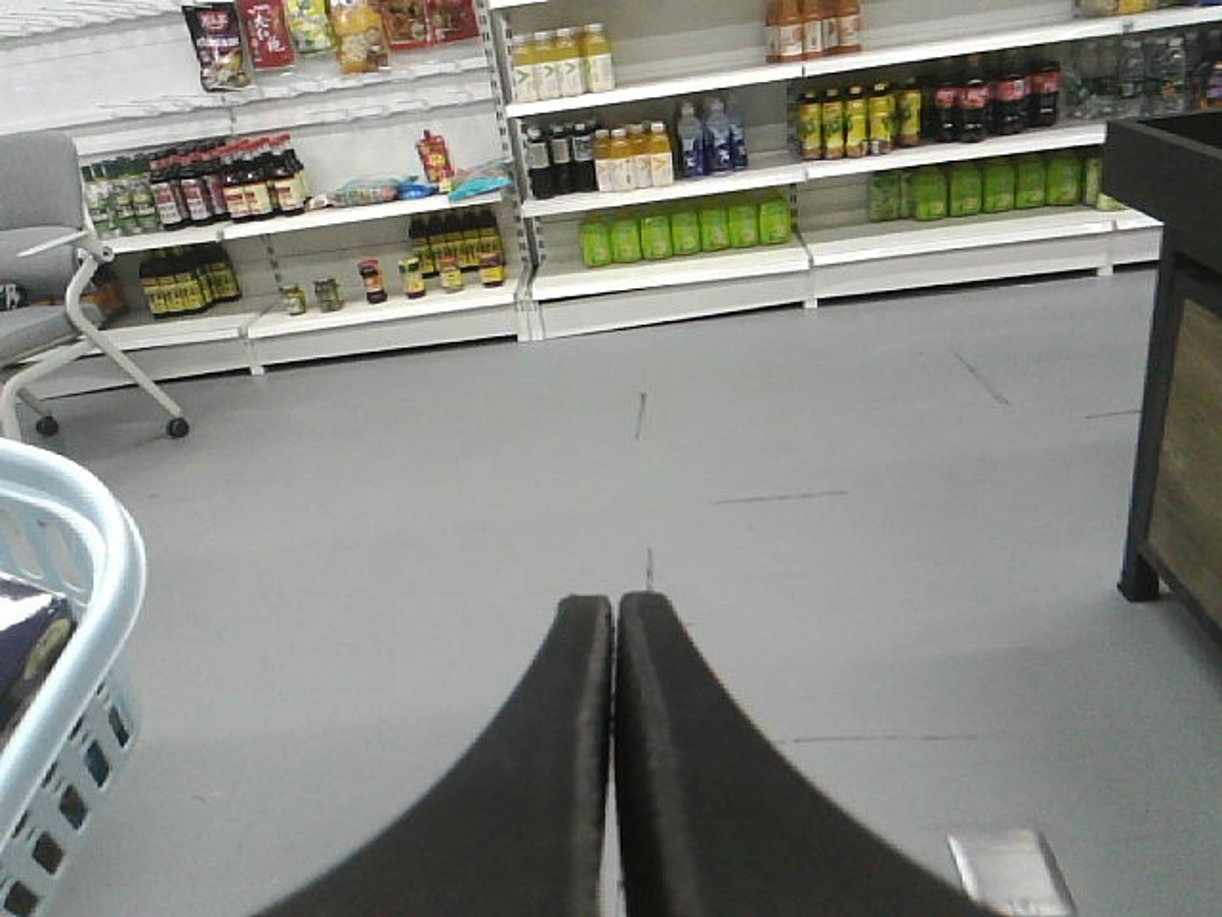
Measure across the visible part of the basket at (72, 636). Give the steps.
Actual size ≈ 13.3 cm
Edge pixels: (72, 463), (72, 858)
Size in the image = 858 - 463 = 395 px
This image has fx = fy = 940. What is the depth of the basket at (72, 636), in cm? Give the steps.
Distance = focal length × actual size / size in the image = 940 × 13.3 / 395 = 31.7 cm
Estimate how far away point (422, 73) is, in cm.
308.7
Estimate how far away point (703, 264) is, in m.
3.048
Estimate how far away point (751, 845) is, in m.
0.067
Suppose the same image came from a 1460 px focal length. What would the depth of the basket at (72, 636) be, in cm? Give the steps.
Distance = focal length × actual size / size in the image = 1460 × 13.3 / 395 = 49.2 cm
